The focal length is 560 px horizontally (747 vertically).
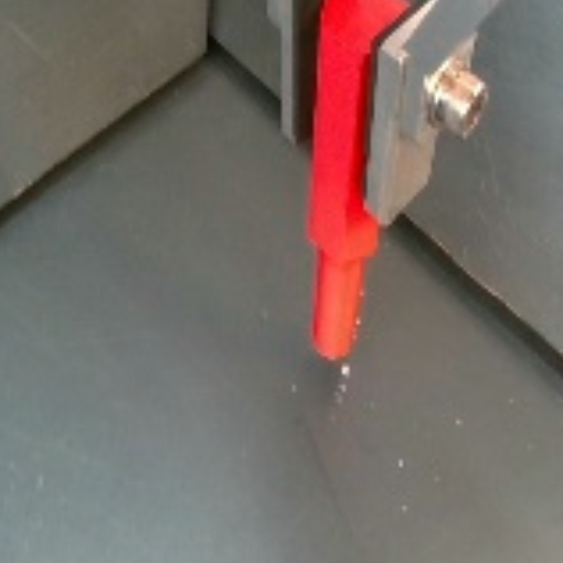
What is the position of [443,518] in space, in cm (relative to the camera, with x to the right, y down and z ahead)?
(5.5, 6.0, 18.7)

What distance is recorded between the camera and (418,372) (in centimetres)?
21.2

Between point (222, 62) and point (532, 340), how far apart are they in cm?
18.2

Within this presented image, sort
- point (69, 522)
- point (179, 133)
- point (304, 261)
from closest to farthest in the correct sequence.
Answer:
point (69, 522), point (304, 261), point (179, 133)

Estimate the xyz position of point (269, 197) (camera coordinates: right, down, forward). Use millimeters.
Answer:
(-5, -28, 250)

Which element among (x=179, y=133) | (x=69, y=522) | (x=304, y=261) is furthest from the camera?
(x=179, y=133)

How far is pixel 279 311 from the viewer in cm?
22.4

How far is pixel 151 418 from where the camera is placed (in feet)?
0.666

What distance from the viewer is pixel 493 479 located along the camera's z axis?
19.3cm

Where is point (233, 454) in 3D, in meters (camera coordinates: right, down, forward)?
(-0.016, 0.045, 0.197)

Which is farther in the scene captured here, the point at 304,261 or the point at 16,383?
the point at 304,261

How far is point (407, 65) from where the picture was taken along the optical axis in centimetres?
10.6

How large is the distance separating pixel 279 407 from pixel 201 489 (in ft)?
0.114

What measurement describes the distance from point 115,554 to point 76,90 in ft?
0.495

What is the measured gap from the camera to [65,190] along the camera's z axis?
25.0 centimetres

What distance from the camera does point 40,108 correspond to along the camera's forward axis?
0.799 ft

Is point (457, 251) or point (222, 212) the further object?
point (222, 212)

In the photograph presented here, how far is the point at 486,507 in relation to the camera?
0.189 m

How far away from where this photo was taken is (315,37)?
0.132 meters

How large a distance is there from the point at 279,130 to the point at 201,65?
5.4 centimetres

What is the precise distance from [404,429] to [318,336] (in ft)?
0.148

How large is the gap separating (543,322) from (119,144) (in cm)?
19.4

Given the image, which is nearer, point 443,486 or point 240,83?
point 443,486
